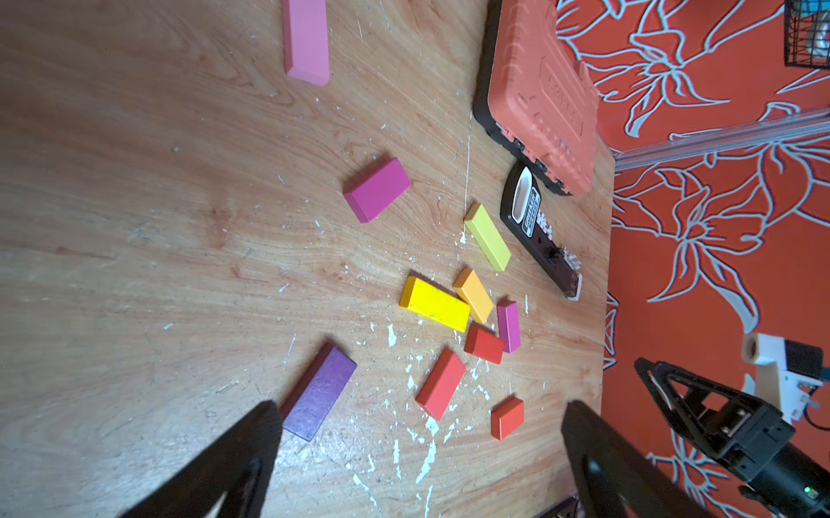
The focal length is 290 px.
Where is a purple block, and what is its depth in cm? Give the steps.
Position in the image: (320, 392)
Opposite edges: (299, 379), (335, 401)
Apparent size = √((335 − 299)² + (401 − 379)²) = 42 px
Actual size ≈ 3.2 cm
Distance = focal length × actual size ÷ apparent size = 290 × 3.2 ÷ 42 = 22.1 cm
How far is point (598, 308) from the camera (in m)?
0.65
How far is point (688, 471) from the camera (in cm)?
59.2
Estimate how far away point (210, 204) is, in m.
0.18
